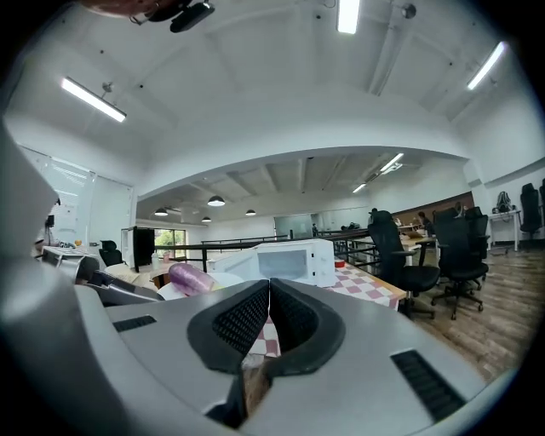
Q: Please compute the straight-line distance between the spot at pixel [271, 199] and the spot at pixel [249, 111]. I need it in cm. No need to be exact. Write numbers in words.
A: four hundred twenty-eight centimetres
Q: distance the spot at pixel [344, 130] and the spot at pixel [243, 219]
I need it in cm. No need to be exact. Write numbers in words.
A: five hundred twenty-five centimetres
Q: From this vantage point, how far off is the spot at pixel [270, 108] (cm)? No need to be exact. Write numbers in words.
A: one hundred seventy centimetres
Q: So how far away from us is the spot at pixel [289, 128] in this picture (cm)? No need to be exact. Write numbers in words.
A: one hundred sixty-six centimetres
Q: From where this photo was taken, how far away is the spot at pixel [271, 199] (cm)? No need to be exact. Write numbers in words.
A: five hundred eighty-nine centimetres
